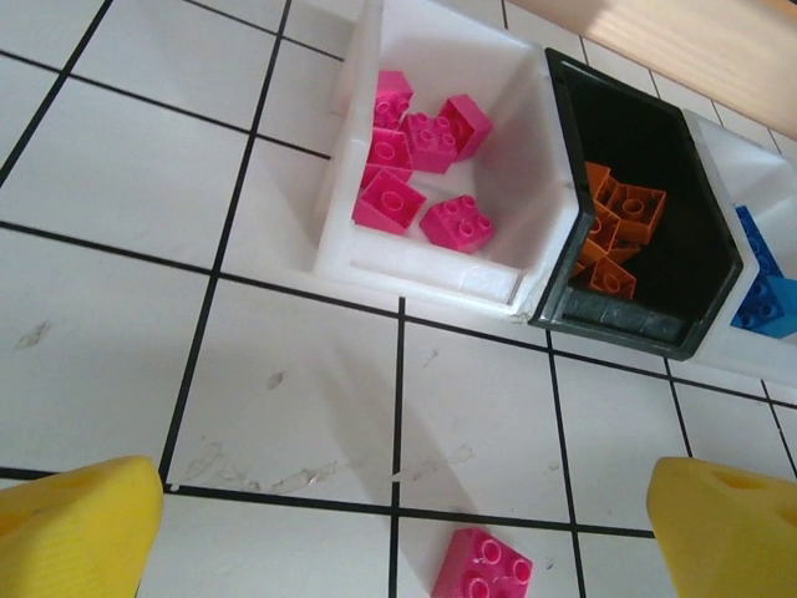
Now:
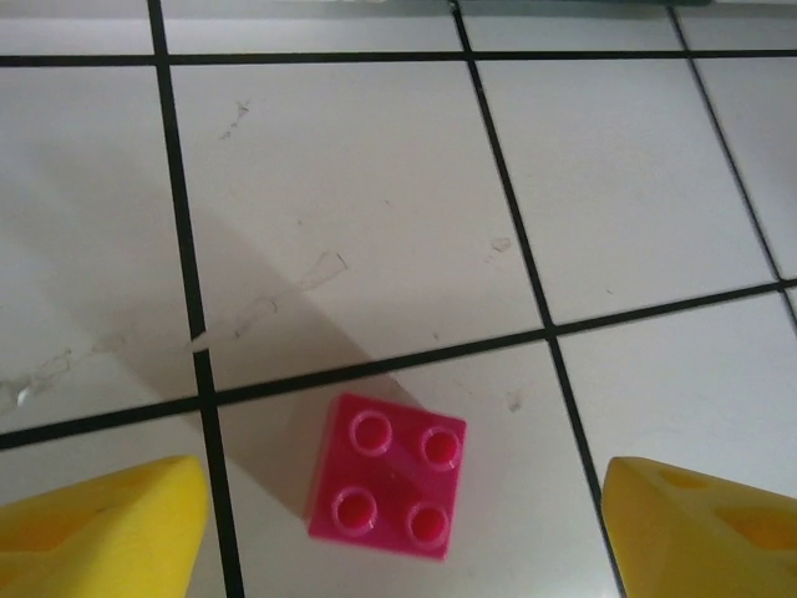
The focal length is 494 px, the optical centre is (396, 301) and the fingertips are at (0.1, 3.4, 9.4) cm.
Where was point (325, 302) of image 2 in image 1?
[460, 473]
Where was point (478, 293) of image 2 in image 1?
[538, 492]
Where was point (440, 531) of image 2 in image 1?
out of view
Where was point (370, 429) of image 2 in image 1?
[490, 550]
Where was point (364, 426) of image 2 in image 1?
[487, 547]
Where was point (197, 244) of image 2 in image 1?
[403, 421]
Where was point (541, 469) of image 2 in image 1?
out of view
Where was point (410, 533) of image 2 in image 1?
out of view
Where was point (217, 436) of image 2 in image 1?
[396, 533]
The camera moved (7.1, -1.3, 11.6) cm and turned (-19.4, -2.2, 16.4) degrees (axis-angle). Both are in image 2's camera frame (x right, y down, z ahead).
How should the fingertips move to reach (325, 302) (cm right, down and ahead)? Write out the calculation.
In image 1: (460, 473)
Lens distortion: small
Without the rotation = (460, 473) rotated by (19.4, 2.2, -16.4) degrees = (496, 276)
Shift in x = 496 - 325 = 171 px
Pixels from centre = 496 - 396 = 100 px
Depth = (focal length × move right - pixels from centre × move ahead) / shift = (494 × 7.1 - 100 × 11.6) / 171 = (3507.4 - 1160) / 171 = 2347.4 / 171 = 13.7 cm
Right of the camera = (x - centre x) × depth / focal length = (325 - 396) × 13.7 / 494 = -2.0 cm
Down from the camera = (y - centre y) × depth / focal length = (302 - 301) × 13.7 / 494 = 0.0 cm
Offset = (right, down, depth) - fingertips = (-2.0, 0.0, 13.7) - (0.1, 3.4, 9.4) = (-2.1, -3.4, 4.3) cm
If I closed now, would that point be between the fingertips? no
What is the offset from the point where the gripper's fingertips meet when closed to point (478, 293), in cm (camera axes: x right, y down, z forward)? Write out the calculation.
In image 1: (538, 492)
Lens distortion: small
Without the rotation = (538, 492) rotated by (19.4, 2.2, -16.4) degrees = (573, 272)
Shift in x = 573 - 478 = 95 px
Pixels from centre = 573 - 396 = 177 px
Depth = (focal length × move right - pixels from centre × move ahead) / shift = (494 × 7.1 - 177 × 11.6) / 95 = (3507.4 - 2053.2) / 95 = 1454.2 / 95 = 15.3 cm
Right of the camera = (x - centre x) × depth / focal length = (478 - 396) × 15.3 / 494 = 2.5 cm
Down from the camera = (y - centre y) × depth / focal length = (293 - 301) × 15.3 / 494 = -0.2 cm
Offset = (right, down, depth) - fingertips = (2.5, -0.2, 15.3) - (0.1, 3.4, 9.4) = (2.4, -3.6, 5.9) cm
If I closed now, would that point be between the fingertips? no
